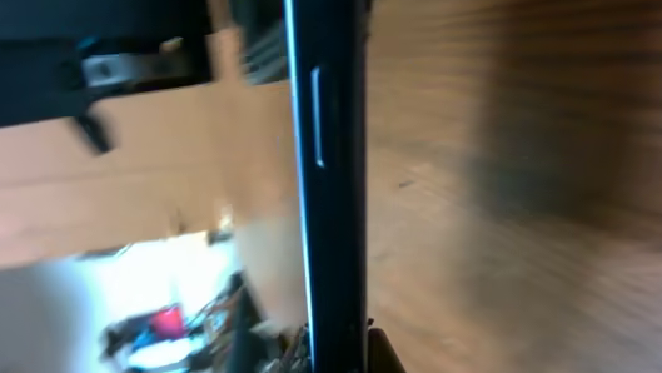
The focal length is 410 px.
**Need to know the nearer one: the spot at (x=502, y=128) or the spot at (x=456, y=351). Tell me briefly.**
Should be the spot at (x=502, y=128).

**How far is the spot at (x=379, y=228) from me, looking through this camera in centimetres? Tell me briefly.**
Roughly 22.2 centimeters.

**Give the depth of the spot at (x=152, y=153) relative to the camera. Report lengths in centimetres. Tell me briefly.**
Its depth is about 80.4 centimeters.

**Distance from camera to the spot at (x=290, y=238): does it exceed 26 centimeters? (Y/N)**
Y.

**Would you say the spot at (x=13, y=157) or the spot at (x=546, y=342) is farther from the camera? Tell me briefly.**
The spot at (x=13, y=157) sits farther back.

